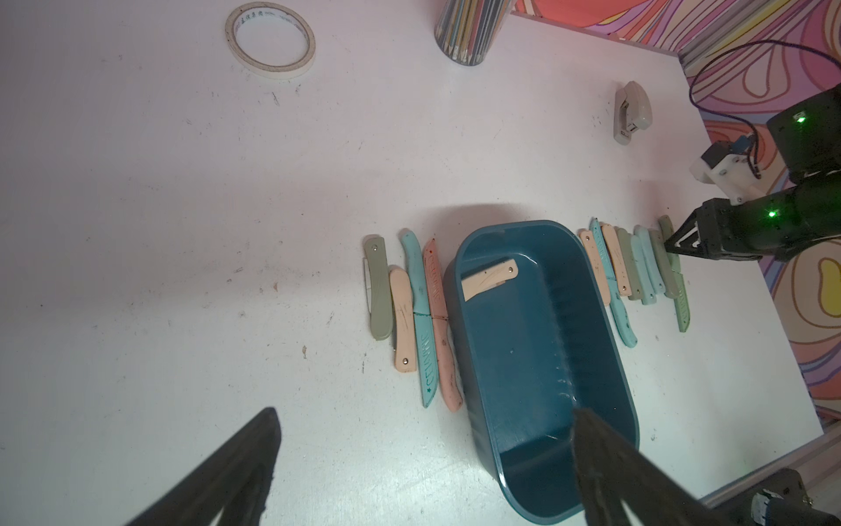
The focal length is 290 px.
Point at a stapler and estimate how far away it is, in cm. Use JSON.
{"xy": [632, 110], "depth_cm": 47.7}
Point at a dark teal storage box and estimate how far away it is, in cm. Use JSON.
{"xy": [532, 333], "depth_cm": 34.3}
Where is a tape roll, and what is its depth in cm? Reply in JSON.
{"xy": [299, 66], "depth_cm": 33.3}
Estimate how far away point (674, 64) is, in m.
0.636
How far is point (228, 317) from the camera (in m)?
0.258
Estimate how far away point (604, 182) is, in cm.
45.8
